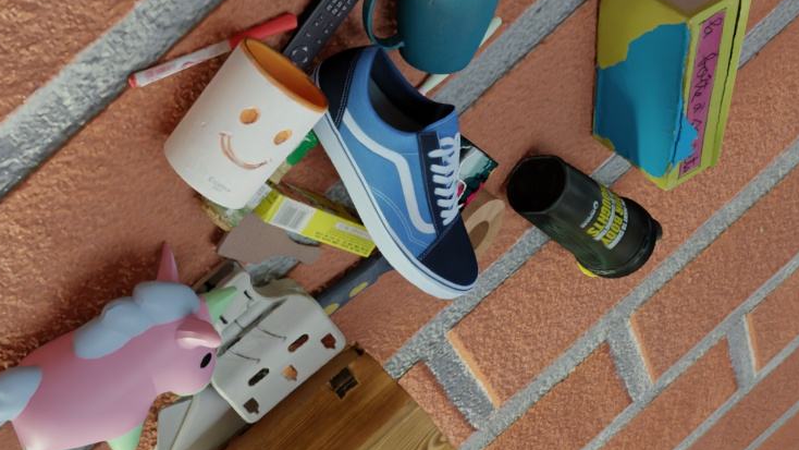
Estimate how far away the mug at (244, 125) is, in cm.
76.3
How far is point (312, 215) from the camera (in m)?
0.892
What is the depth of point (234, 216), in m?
0.812
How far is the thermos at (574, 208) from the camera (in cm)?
110.5
